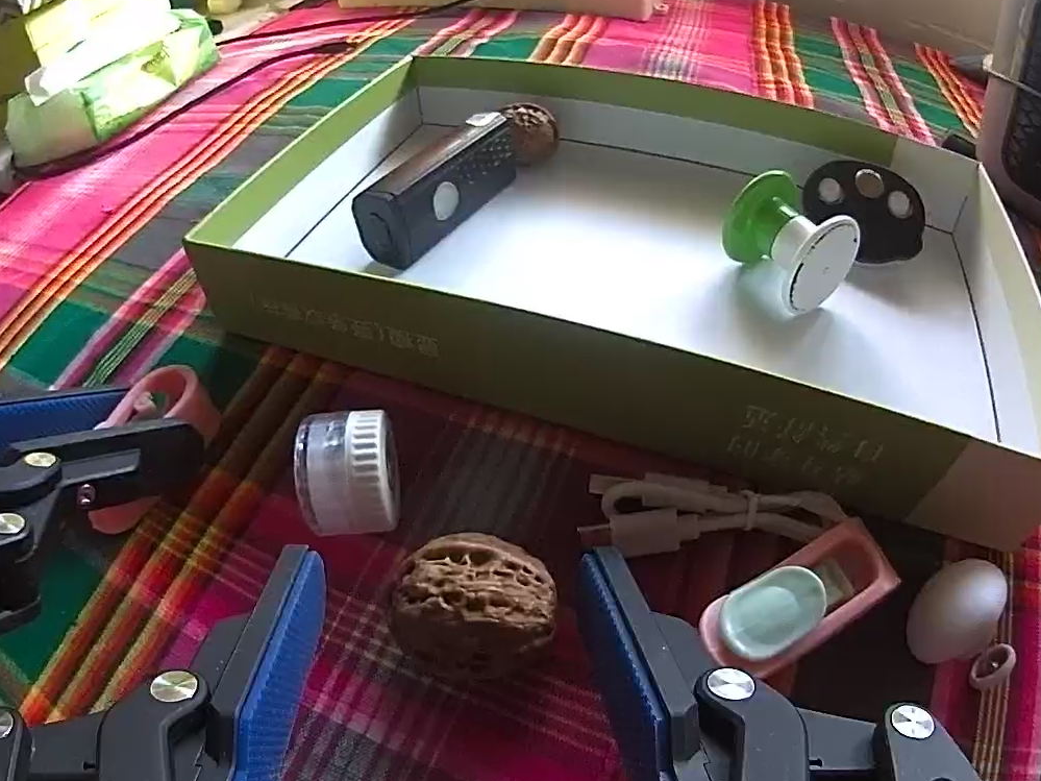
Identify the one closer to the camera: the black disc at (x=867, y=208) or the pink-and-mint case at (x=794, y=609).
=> the pink-and-mint case
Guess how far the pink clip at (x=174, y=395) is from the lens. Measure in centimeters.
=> 16.4 centimeters
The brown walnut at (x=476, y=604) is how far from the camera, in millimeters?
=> 104 millimeters
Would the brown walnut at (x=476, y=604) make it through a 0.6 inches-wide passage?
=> no
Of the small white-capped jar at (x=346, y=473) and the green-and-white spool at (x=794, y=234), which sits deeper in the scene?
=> the green-and-white spool
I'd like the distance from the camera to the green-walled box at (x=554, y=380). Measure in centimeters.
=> 14.3 centimeters
